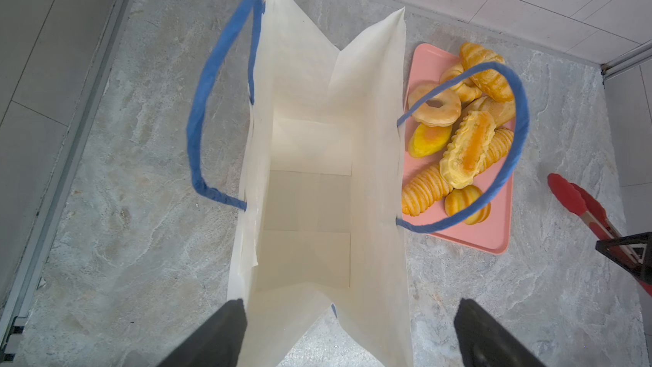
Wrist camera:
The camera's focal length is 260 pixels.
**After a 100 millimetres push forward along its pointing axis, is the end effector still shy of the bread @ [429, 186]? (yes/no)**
Yes

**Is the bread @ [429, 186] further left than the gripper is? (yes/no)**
No

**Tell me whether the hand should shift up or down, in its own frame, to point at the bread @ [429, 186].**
Down

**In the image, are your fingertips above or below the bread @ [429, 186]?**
Below

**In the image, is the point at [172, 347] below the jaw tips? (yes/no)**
Yes

